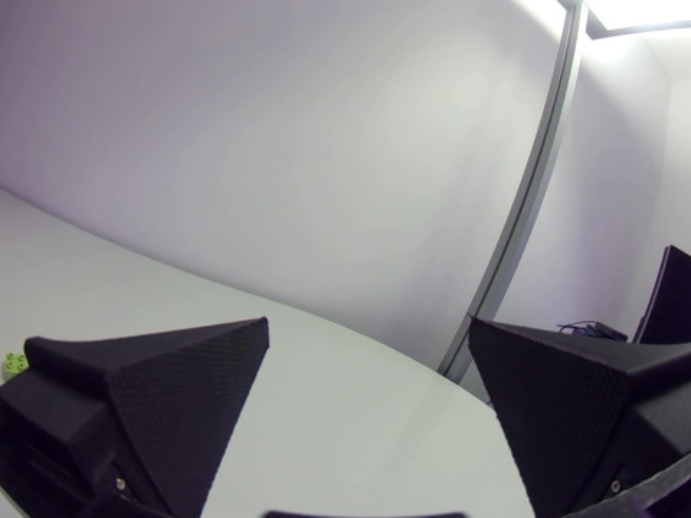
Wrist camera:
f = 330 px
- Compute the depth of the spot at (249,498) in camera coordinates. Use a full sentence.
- Along the camera's viewing axis, the spot at (249,498) is 25.2 centimetres out.
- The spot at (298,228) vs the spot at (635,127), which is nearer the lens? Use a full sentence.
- Of the spot at (298,228) and the spot at (635,127), nearest the camera position is the spot at (298,228).
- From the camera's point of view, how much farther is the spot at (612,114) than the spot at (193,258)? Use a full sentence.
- The depth offset of the spot at (612,114) relative to the spot at (193,258) is 17.8 centimetres.
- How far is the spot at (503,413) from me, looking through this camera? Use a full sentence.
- The distance from the camera to the spot at (503,413) comes out to 8.3 centimetres.
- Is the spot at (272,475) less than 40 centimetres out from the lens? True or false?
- True.
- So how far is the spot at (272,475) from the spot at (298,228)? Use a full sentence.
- Taking depth into account, the spot at (272,475) and the spot at (298,228) are 59.0 centimetres apart.
